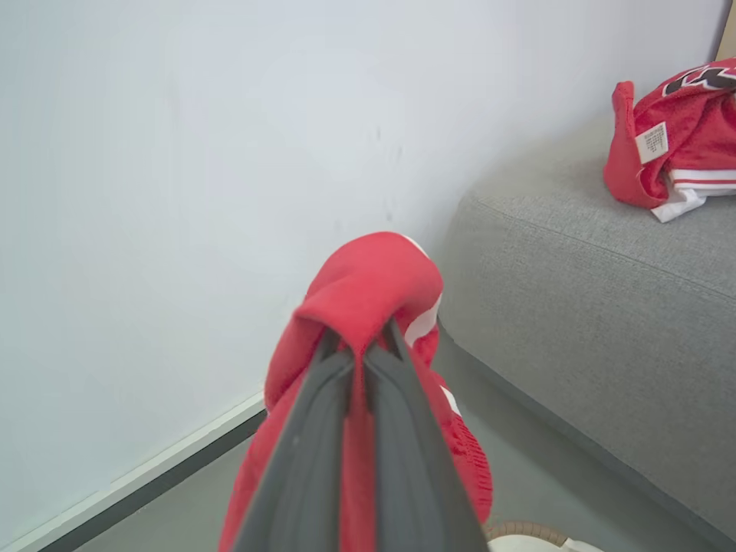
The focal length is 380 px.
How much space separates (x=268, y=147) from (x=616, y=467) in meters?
0.508

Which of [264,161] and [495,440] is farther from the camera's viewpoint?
[495,440]

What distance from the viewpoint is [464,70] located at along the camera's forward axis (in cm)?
54.6

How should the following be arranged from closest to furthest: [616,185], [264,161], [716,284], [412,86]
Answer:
1. [716,284]
2. [616,185]
3. [264,161]
4. [412,86]

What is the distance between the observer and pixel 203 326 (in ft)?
1.465

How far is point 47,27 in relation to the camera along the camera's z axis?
0.271 meters

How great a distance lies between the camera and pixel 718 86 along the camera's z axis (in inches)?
11.91

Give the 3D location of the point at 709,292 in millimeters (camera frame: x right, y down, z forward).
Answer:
(277, 13, 298)

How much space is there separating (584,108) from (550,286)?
60.0 centimetres

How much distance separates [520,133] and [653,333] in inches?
19.02

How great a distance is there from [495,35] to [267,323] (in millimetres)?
535

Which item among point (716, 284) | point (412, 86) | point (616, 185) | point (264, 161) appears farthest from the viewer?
point (412, 86)

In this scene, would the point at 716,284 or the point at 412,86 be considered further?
the point at 412,86

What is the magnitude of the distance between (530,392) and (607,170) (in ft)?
0.835

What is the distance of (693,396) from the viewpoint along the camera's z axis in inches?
11.76

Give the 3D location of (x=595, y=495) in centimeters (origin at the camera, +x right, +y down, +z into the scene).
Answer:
(29.1, 28.0, 45.8)

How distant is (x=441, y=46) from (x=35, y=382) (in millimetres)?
623

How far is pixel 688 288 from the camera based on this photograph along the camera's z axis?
30.7cm

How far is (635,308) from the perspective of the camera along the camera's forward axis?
12.88 inches

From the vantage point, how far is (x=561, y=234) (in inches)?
15.11

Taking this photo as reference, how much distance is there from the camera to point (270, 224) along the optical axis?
45.1 cm

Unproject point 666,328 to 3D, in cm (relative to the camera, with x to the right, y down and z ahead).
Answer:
(25.2, 4.4, 31.1)

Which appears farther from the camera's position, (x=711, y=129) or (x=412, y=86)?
(x=412, y=86)
